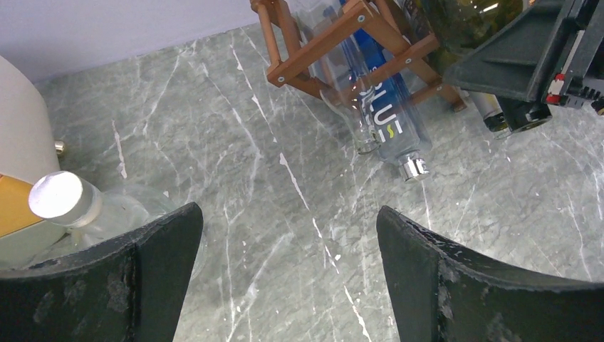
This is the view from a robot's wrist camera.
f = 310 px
Q: I'm checking: the blue label located at (390, 117) further than 64 centimeters from the camera? Yes or no?
A: No.
Q: Need depth of the point at (243, 36) from the camera. Report lengths in cm. A rough figure will do. Digits only.
A: 57
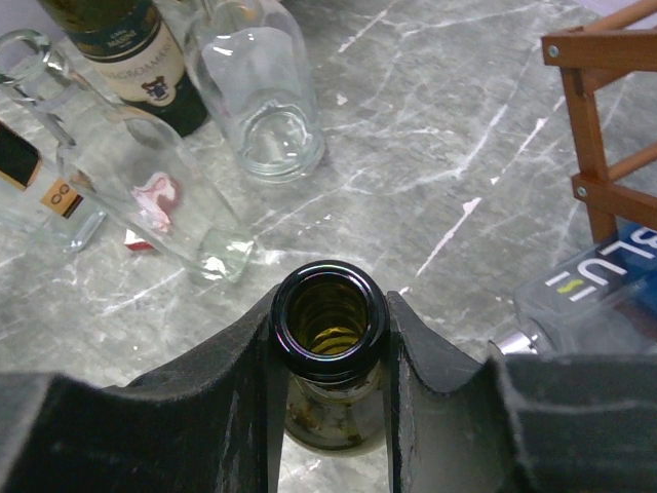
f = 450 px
Q: I'm checking: the point at (309, 275) further than 9.2 centimeters from the camera? Yes or no?
A: Yes.
Q: Need depth of the point at (123, 60) from the camera. Report lengths in cm. A rough figure will do. Digits only.
A: 37
